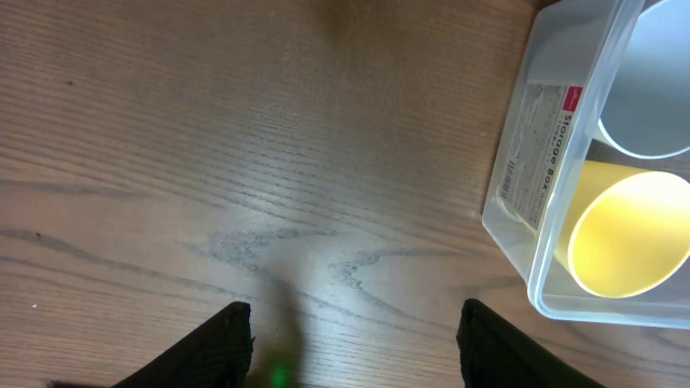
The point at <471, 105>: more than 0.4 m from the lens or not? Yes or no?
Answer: no
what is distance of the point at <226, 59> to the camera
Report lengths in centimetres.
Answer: 23.1 cm
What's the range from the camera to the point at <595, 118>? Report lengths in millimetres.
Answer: 157 mm
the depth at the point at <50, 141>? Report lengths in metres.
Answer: 0.242 m
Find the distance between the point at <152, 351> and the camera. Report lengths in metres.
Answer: 0.309 m
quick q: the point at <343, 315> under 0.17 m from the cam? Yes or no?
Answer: no
